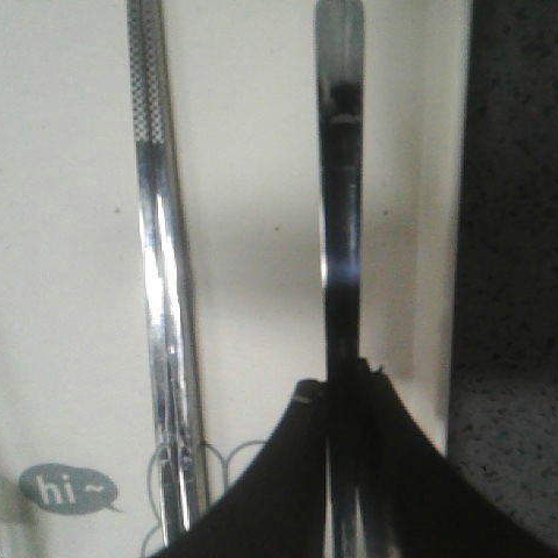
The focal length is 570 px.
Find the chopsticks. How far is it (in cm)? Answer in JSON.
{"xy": [158, 292], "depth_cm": 15.9}
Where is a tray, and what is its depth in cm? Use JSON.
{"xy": [61, 174], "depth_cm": 15.4}
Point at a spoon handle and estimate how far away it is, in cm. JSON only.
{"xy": [341, 222], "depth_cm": 9.3}
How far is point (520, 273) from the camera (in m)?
0.148
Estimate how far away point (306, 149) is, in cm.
14.5
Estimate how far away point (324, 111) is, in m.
0.085
